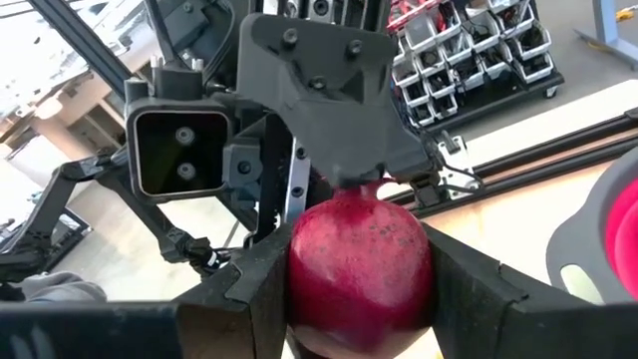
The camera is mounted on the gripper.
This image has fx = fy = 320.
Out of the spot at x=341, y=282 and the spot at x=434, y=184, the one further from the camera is the spot at x=434, y=184.
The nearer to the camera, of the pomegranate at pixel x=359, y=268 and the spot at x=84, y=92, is the pomegranate at pixel x=359, y=268.
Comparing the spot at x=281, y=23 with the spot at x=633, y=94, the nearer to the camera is the spot at x=281, y=23.
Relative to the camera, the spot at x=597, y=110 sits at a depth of 56 cm.
